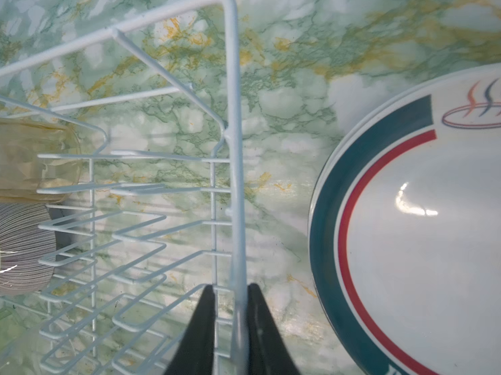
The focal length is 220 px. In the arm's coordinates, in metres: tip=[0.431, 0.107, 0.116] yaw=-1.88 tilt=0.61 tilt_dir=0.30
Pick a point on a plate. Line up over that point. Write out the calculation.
Plate: at (420, 231)
Going straight down, the gripper lands at: (272, 234)
Gap right in the image ≈ 0.096 m
Gap up in the image ≈ 0.014 m
Image right, in the arm's axes = (cos(yaw), sin(yaw)) = (cos(-1.88), sin(-1.88)) = (-0.304, -0.953)
Image up, in the arm's axes = (-sin(yaw), cos(yaw)) = (0.953, -0.304)
Move = gap right × image right + gap up × image up = 0.096 × (-0.304, -0.953) + 0.014 × (0.953, -0.304) = (-0.016, -0.096) m
Goal = tip + move = (0.431, 0.107) + (-0.016, -0.096) = (0.415, 0.011) m
Distance to move = √((-0.016)² + (-0.096)²) = 0.097 m
Lined up already (within 0.02 m)? 0.097 ≥ 0.02, so no
